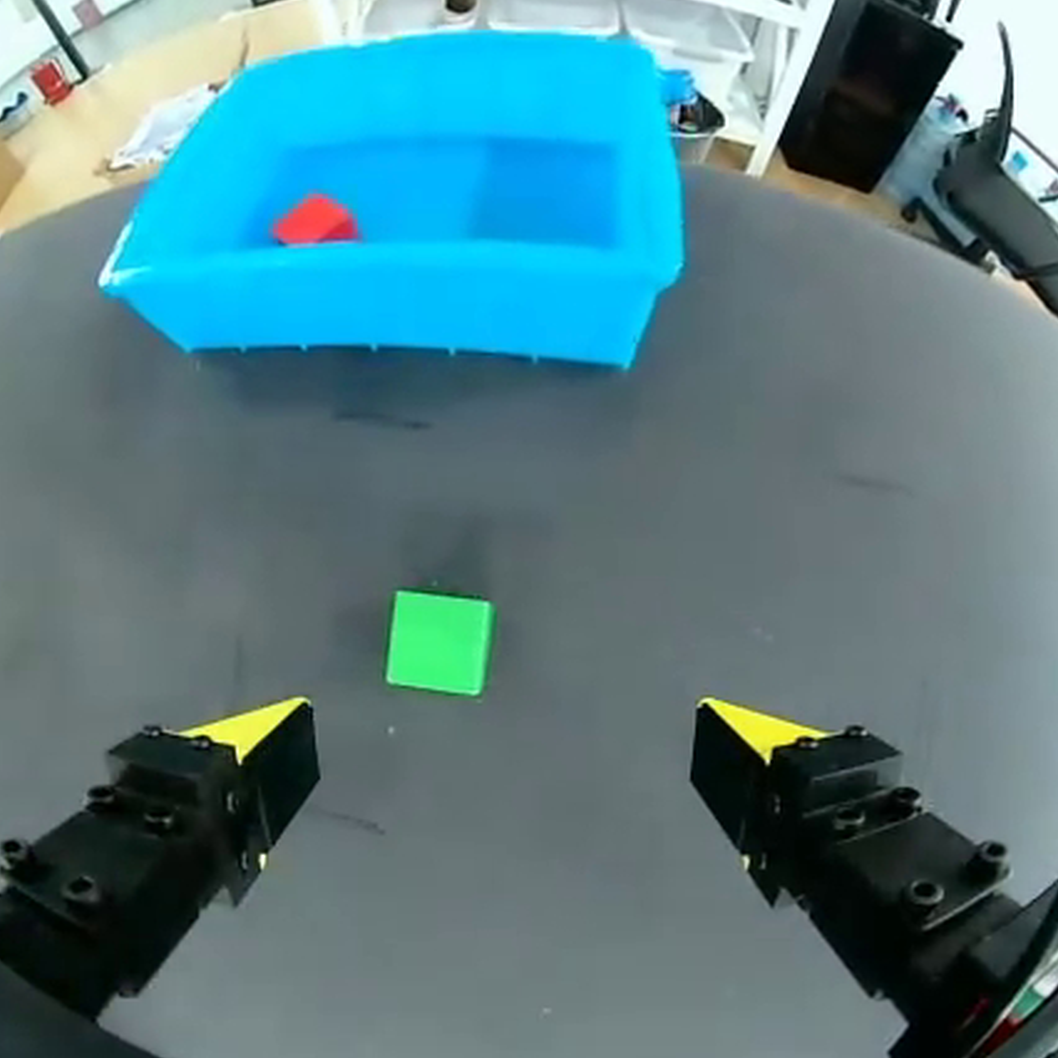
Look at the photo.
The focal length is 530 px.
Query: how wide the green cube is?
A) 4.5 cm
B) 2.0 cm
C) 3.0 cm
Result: C)
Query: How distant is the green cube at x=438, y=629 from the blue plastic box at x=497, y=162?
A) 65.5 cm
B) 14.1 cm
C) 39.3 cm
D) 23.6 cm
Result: D)
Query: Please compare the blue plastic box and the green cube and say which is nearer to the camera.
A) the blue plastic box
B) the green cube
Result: B)
